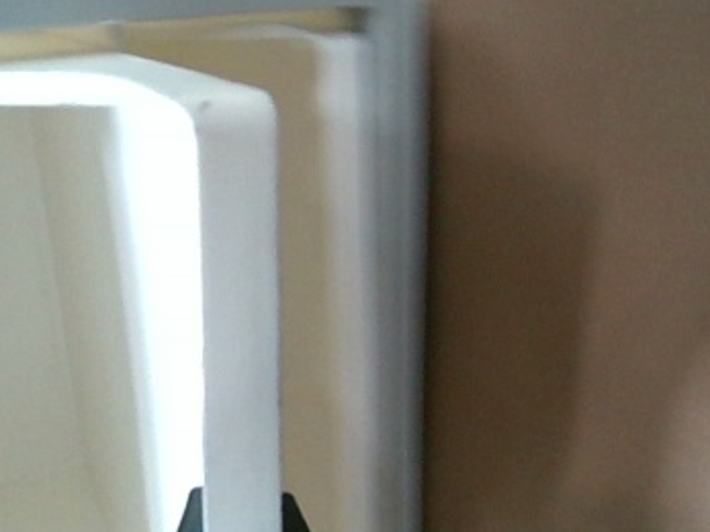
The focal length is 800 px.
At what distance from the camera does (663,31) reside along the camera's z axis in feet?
0.520

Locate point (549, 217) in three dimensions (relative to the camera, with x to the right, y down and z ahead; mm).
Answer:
(46, -12, 195)

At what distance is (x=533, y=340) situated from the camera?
206mm

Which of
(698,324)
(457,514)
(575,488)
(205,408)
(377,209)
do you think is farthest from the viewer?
(457,514)

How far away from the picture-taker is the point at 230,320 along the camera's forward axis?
0.388ft

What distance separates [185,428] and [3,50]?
0.331 ft

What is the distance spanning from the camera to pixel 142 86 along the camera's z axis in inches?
4.84

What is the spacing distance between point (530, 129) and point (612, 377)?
6.2cm

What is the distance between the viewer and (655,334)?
0.171 m

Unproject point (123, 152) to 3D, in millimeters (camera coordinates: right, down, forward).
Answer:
(-76, -37, 255)

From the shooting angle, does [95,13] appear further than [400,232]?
No

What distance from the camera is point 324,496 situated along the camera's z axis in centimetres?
26.7

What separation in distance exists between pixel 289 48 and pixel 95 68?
0.259 feet

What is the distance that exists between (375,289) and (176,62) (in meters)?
0.083

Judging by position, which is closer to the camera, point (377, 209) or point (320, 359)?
point (377, 209)

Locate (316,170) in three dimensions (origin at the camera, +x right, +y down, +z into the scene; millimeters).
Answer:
(-12, -28, 234)

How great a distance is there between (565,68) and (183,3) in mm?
88

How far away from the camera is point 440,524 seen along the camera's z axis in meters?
0.260

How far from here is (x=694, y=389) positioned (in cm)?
16.4

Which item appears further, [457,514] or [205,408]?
[457,514]

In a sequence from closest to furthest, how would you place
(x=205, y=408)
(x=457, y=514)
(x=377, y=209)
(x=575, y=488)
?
(x=205, y=408) < (x=575, y=488) < (x=377, y=209) < (x=457, y=514)

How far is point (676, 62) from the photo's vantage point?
157mm

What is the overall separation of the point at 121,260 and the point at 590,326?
16.4cm
